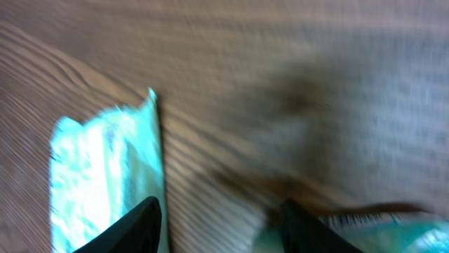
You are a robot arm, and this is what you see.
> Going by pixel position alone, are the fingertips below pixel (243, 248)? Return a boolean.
False
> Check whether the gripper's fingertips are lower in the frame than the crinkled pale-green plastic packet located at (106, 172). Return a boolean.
True
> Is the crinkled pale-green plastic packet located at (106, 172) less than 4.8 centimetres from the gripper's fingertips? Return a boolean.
False
